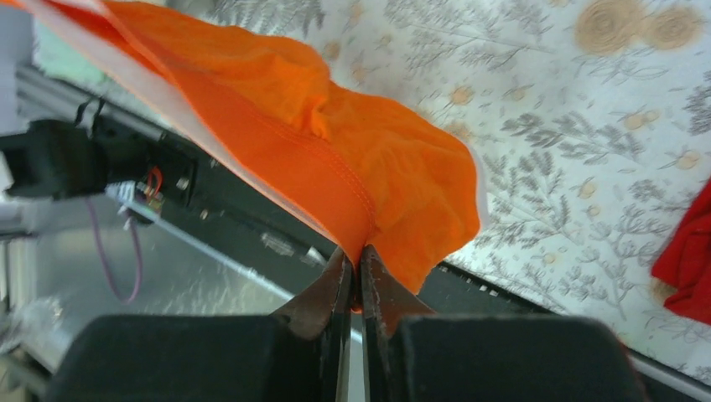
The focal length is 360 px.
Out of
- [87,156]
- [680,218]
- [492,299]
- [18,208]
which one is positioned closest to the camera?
[680,218]

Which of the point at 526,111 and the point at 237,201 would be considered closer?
the point at 526,111

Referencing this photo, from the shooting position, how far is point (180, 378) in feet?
0.10

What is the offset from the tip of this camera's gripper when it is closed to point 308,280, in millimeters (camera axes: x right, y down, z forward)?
(-59, 71, 282)

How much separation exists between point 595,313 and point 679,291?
66mm

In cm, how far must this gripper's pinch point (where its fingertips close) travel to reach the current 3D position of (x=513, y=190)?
22.9

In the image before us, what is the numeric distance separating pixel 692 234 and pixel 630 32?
160 millimetres

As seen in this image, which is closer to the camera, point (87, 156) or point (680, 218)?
point (680, 218)

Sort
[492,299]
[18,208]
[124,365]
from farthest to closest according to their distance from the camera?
[18,208], [492,299], [124,365]

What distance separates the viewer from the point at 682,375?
30.4 centimetres

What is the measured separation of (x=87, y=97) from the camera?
0.53m

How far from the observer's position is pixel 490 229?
0.34 m

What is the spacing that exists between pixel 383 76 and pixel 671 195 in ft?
0.86

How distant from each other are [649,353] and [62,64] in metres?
0.79

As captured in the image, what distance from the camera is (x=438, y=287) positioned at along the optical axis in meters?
0.37

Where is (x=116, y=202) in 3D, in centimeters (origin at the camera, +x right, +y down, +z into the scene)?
(-37.0, -0.5, 55.0)

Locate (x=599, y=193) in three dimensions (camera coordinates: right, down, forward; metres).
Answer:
(0.202, -0.010, 0.301)

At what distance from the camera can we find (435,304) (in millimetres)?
376

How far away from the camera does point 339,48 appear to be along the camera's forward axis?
0.36 m

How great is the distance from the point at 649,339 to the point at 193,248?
0.52 m

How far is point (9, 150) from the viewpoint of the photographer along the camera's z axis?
36.0 cm

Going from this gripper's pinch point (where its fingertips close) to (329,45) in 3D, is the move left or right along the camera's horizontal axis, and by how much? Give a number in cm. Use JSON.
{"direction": "left", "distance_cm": 2.9}

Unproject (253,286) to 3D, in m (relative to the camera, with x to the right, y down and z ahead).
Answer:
(-0.137, 0.106, 0.471)

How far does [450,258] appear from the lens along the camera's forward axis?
36.3cm

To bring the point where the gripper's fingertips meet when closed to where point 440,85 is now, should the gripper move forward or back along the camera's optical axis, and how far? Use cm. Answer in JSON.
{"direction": "forward", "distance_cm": 18.5}

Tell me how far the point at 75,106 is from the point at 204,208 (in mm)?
284

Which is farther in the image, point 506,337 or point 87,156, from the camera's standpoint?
point 87,156
